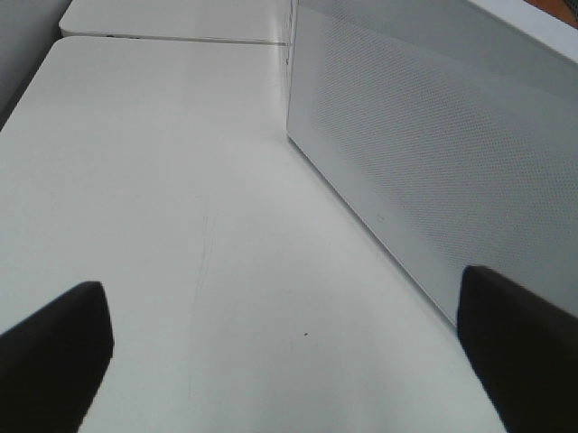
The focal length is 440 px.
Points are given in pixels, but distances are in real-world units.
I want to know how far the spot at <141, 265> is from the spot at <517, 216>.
31.6 centimeters
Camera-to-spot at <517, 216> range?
29.2 centimeters
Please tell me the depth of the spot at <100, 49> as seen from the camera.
66.1 centimeters
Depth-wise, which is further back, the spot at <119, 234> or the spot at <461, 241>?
the spot at <119, 234>
